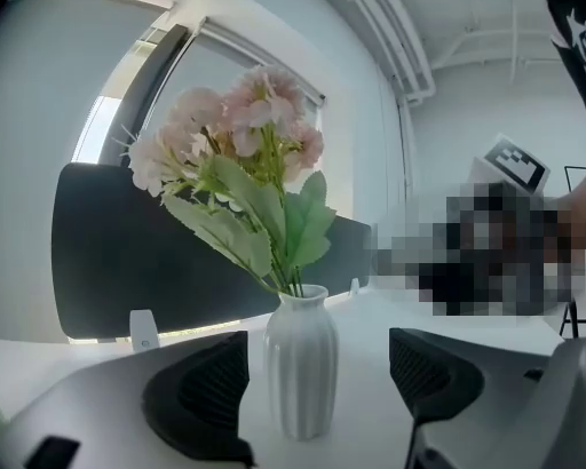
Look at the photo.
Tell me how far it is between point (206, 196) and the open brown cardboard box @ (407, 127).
I don't see the open brown cardboard box anywhere in the frame.

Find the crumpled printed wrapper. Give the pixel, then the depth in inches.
This image doesn't seem to have a crumpled printed wrapper in it.

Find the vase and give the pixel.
(300, 360)

